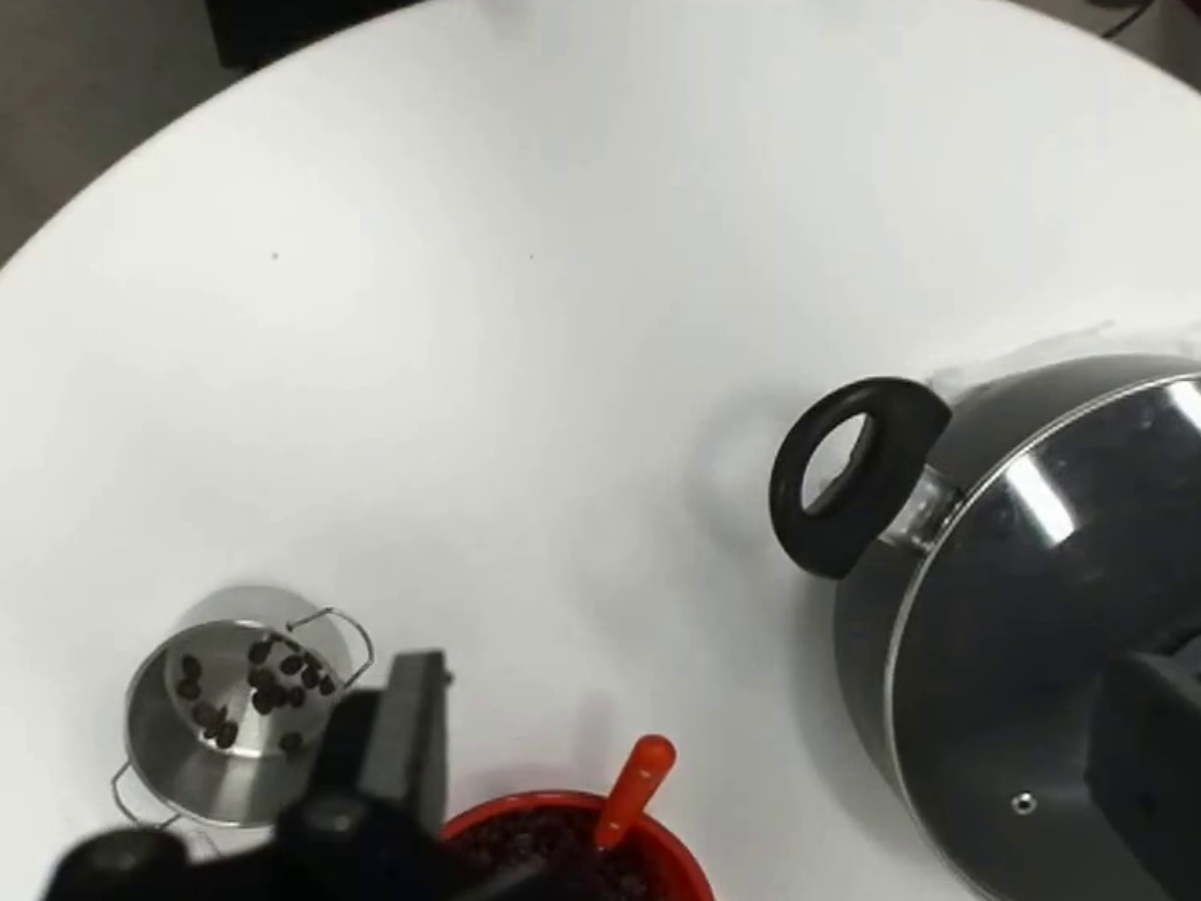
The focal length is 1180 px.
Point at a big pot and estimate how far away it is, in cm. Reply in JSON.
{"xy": [1161, 506], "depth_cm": 46.9}
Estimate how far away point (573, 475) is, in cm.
55.1
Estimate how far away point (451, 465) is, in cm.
54.6
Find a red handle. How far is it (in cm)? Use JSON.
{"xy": [651, 759], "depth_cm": 53.6}
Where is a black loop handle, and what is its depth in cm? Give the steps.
Location: (832, 530)
Opposite edges: (788, 556), (905, 380)
Apparent span = √((905 − 788)² + (556 − 380)²) = 211 px
Real span ≈ 7.8 cm
Depth = focal length × real span / apparent span = 1180 × 7.8 / 211 = 43.6 cm
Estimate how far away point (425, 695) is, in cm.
14.1
